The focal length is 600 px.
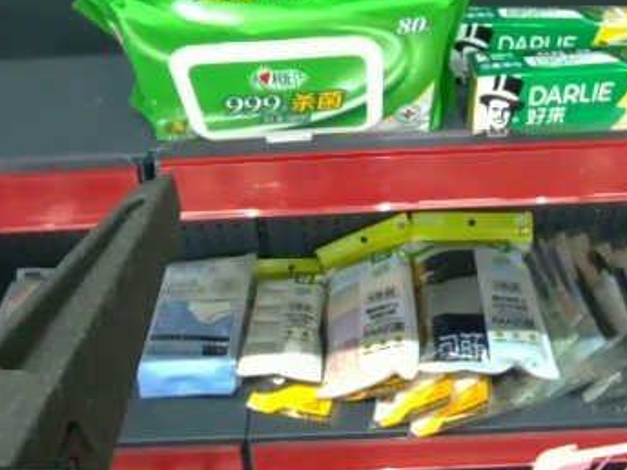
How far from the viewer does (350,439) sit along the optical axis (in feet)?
2.369

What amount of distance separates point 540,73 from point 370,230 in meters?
0.472

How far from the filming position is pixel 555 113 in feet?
1.250

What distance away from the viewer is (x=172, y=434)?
72.7 cm

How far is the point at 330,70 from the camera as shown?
33.0 centimetres

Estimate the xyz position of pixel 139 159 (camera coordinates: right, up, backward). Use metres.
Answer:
(-0.112, 0.050, -0.396)

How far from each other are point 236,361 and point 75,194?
39.4 centimetres

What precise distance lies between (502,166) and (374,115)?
3.81 inches

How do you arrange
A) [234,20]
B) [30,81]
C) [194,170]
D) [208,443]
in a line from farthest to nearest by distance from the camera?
[208,443]
[30,81]
[194,170]
[234,20]

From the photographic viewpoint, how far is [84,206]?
1.327 feet

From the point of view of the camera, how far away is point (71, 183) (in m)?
0.399

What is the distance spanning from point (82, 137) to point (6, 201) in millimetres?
64

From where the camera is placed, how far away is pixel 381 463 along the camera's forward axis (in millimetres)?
738

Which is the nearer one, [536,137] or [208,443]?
[536,137]

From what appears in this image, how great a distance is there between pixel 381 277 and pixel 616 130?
402mm

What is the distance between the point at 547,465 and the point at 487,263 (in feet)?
0.831

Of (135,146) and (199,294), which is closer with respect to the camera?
(135,146)

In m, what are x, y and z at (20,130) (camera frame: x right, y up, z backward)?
(-0.202, 0.074, -0.428)

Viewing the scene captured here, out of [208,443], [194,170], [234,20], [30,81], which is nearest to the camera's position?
[234,20]

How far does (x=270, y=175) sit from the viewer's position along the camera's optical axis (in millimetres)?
388

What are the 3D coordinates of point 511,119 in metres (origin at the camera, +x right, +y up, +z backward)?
(0.130, 0.076, -0.380)

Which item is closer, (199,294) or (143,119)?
(143,119)

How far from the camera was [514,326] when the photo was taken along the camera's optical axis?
2.322 ft
